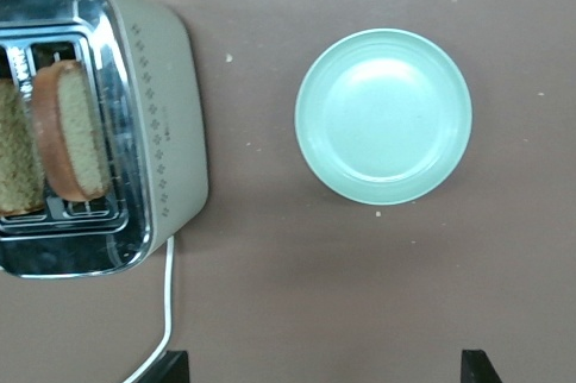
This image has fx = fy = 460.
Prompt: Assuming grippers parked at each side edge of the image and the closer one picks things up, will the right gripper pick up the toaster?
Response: No.

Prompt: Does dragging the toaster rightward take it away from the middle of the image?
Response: No.

